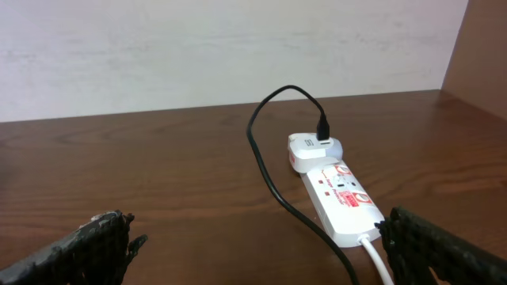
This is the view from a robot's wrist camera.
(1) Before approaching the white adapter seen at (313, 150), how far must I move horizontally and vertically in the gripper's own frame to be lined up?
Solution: Right by 3.2in, down by 3.2in.
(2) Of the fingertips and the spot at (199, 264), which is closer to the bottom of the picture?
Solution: The spot at (199, 264).
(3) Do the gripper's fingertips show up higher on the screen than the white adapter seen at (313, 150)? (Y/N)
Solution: N.
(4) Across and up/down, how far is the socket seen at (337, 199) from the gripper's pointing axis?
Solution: Right by 3.8in, down by 4.4in.
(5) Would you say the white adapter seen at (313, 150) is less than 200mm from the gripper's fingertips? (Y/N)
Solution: N.
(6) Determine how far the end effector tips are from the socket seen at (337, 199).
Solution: 8.9in.
